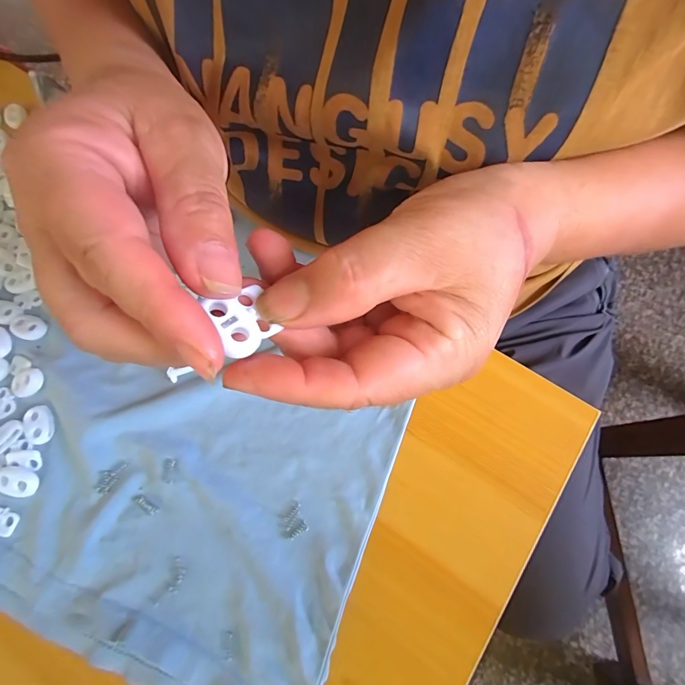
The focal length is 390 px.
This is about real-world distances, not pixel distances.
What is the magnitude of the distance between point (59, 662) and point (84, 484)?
3.22 inches

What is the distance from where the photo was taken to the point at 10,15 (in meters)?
1.124

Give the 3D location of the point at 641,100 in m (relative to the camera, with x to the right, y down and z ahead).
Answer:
(0.119, -0.096, 0.153)

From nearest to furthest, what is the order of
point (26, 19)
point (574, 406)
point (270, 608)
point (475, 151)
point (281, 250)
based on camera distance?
1. point (281, 250)
2. point (475, 151)
3. point (270, 608)
4. point (574, 406)
5. point (26, 19)

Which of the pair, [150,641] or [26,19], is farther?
[26,19]

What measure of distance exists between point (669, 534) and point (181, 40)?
0.943 meters

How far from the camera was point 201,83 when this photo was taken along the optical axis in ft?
0.596

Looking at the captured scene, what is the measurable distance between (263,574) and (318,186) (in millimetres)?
204

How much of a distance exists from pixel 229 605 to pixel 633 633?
26.96 inches

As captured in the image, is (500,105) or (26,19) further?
(26,19)

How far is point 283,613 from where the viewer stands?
0.187 m

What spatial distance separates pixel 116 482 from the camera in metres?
0.211

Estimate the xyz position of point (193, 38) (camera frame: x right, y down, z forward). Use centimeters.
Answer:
(-6.6, -13.4, 17.0)

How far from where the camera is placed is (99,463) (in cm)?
21.3

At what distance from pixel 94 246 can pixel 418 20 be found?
13.0 cm

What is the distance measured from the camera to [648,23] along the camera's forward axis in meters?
0.132

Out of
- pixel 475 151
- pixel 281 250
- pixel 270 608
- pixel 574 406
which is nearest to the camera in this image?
pixel 281 250

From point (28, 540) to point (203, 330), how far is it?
0.197m

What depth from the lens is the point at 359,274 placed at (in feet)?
0.385

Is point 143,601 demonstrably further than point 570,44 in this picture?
Yes

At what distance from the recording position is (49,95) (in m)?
0.310

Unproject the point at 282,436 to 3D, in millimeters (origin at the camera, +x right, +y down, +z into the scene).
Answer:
(-34, 54, 219)

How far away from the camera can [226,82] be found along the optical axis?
17.6cm
